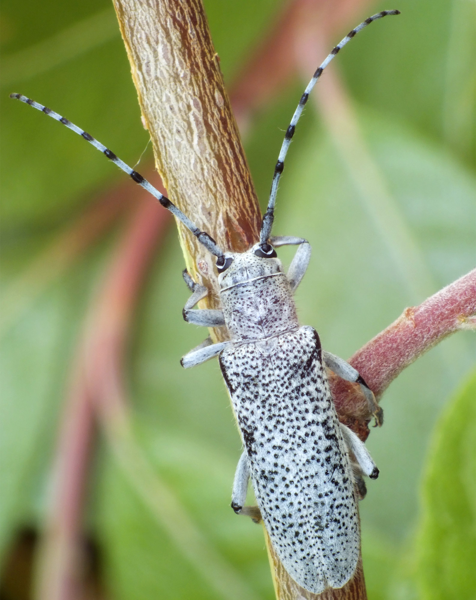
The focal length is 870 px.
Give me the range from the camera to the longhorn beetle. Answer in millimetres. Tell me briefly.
It's roughly 42 millimeters from the lens.
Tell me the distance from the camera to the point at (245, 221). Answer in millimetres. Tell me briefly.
Roughly 37 millimeters.
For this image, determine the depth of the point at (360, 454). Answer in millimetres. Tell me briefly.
The point at (360, 454) sits about 41 millimeters away.
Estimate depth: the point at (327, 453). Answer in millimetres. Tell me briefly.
Approximately 40 millimeters.
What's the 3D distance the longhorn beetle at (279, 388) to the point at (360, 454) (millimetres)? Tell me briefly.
roughly 5 millimeters
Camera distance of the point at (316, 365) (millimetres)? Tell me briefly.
42 millimeters, roughly.
